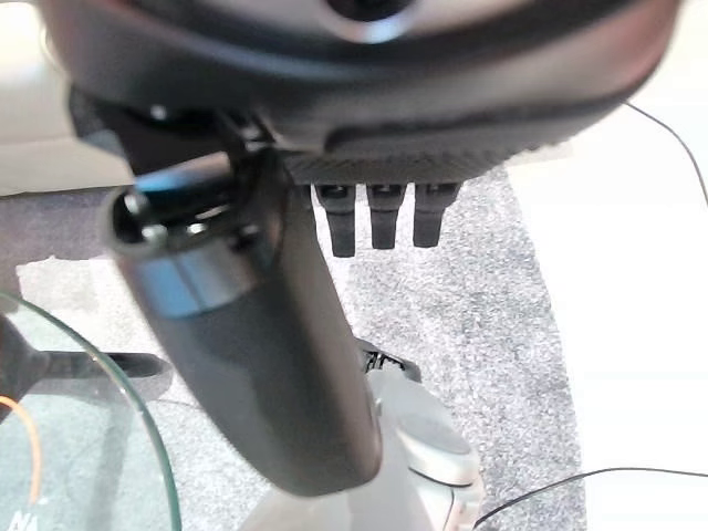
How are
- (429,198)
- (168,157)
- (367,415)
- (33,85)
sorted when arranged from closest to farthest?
(168,157) < (367,415) < (429,198) < (33,85)

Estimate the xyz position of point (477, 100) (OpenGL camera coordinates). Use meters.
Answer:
(0.021, 0.029, -0.055)

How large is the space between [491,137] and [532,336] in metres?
0.583

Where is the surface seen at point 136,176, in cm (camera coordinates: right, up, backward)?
(-3.5, 1.6, -5.5)

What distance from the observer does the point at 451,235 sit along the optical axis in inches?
24.28

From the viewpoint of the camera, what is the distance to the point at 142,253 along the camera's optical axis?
0.175 ft

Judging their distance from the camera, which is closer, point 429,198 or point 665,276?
point 429,198

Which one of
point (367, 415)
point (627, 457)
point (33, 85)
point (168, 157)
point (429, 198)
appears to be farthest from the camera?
point (627, 457)

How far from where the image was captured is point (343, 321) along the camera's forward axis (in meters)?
0.086

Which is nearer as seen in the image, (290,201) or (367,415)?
(290,201)

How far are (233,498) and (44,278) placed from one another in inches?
22.13

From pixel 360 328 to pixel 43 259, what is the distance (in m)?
0.652

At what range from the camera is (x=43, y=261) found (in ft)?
2.196

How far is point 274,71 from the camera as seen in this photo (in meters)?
0.049

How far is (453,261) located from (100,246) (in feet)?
2.262

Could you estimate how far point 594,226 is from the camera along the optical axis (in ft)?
1.958

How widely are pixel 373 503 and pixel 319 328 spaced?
0.101 meters

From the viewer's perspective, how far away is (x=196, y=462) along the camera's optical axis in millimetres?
553

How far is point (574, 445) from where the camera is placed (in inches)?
20.12

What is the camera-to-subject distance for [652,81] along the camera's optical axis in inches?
26.11

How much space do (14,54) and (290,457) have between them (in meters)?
0.598

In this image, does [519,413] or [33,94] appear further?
[519,413]

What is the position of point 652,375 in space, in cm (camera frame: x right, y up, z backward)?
(47.8, -16.1, -52.7)
